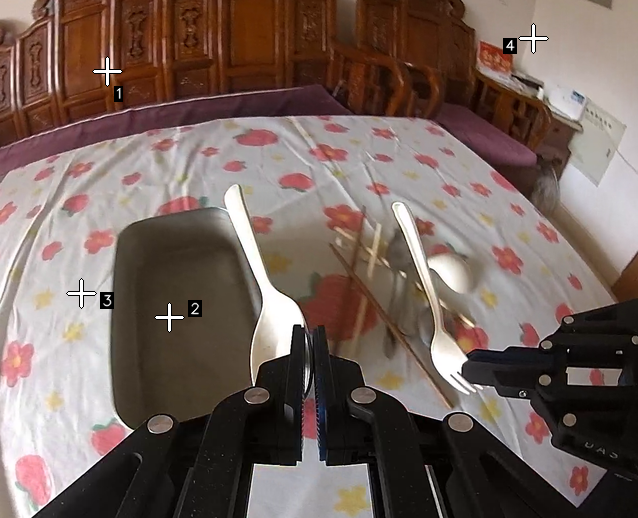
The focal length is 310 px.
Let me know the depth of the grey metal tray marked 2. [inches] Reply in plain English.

Looking through the camera, the grey metal tray marked 2 is about 10.4 inches away.

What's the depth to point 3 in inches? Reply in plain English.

The depth at point 3 is 10.4 inches.

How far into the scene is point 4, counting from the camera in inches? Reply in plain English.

Along the camera's viewing axis, point 4 is 48.8 inches out.

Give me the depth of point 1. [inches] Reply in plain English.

From the viewpoint of this photo, point 1 is 32.7 inches away.

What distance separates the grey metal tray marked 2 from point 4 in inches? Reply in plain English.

The grey metal tray marked 2 and point 4 sit about 91.6 inches from each other.

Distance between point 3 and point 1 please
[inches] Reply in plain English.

Point 3 and point 1 sit about 43.6 inches from each other.

